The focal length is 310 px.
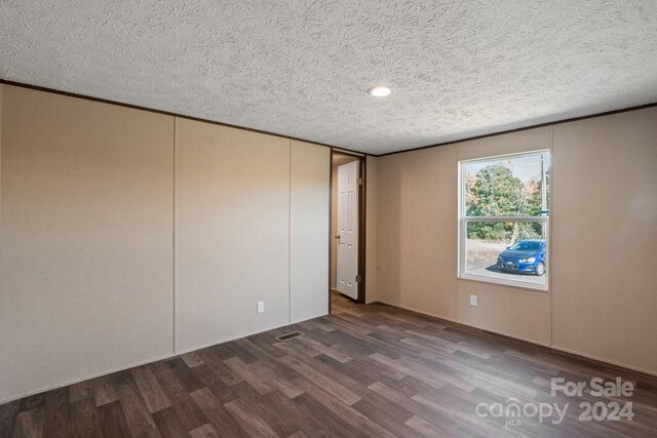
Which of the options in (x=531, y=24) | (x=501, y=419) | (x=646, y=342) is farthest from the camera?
(x=646, y=342)

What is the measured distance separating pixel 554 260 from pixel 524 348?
3.16 ft

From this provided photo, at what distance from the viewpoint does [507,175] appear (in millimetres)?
3572

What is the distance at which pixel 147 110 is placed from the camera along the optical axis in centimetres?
281

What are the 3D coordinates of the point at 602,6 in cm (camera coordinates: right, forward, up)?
(127, 143, 99)

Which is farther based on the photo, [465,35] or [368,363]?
[368,363]

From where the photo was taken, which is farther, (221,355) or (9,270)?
(221,355)

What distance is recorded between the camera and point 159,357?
2.88 m

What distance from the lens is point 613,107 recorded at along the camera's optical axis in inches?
107

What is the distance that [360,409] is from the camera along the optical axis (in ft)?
7.12

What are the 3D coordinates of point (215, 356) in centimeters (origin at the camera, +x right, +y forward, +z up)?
(-110, 297, -133)

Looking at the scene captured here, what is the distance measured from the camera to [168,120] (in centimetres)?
294

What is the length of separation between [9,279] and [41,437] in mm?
1126

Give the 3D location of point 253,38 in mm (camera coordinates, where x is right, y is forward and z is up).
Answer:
(-423, 1720, 1013)

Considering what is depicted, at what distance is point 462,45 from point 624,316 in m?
2.82

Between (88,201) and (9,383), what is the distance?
1.42 meters

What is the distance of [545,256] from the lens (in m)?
3.25

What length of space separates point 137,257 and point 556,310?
4103 millimetres

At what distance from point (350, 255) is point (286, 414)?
3.03m

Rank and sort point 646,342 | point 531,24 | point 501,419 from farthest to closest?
point 646,342 > point 501,419 > point 531,24

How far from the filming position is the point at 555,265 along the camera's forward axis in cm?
313

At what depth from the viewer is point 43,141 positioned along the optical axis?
2.36 m
